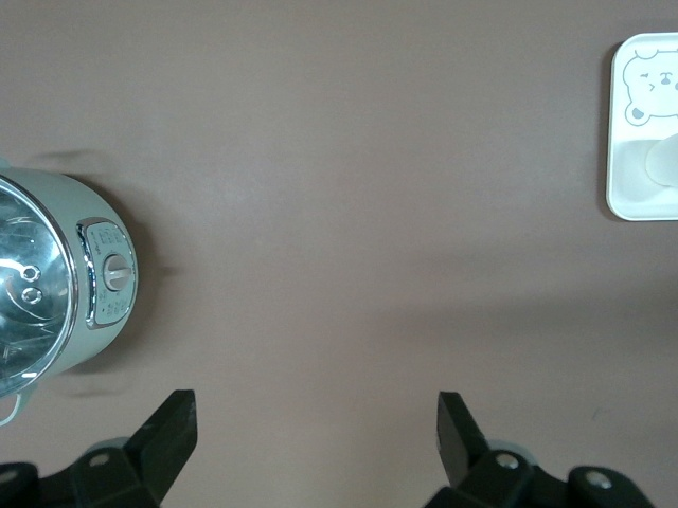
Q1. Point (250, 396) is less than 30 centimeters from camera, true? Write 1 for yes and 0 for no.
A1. 0

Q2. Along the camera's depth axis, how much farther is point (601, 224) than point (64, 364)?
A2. about 7.8 centimeters

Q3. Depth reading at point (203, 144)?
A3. about 51.7 centimeters

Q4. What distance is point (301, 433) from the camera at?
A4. about 55.1 centimeters

